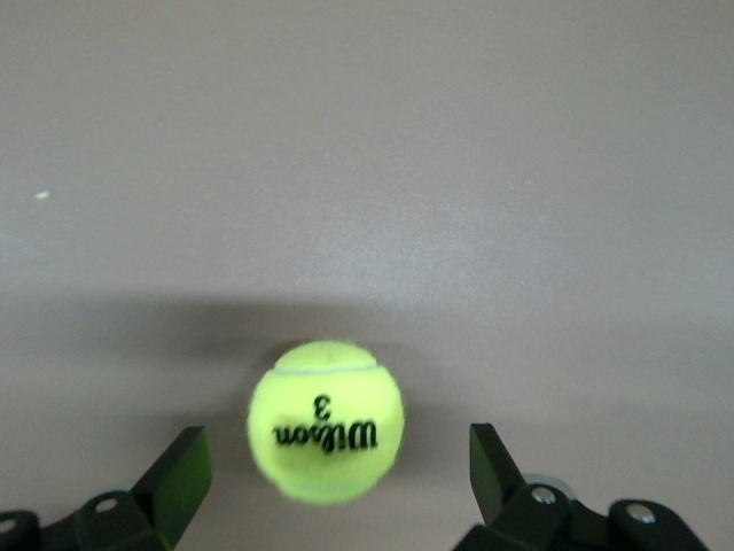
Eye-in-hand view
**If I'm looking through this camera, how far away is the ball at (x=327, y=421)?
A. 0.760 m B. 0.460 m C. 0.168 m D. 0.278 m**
C

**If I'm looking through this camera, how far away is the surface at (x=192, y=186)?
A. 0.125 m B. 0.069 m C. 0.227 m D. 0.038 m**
C

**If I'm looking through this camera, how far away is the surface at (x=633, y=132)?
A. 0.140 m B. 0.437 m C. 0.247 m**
C

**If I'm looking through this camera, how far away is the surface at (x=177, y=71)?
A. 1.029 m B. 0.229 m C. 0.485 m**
B

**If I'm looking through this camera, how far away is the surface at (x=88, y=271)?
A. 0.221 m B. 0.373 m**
A

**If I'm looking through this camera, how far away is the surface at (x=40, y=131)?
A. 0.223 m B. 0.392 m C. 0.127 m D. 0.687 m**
A

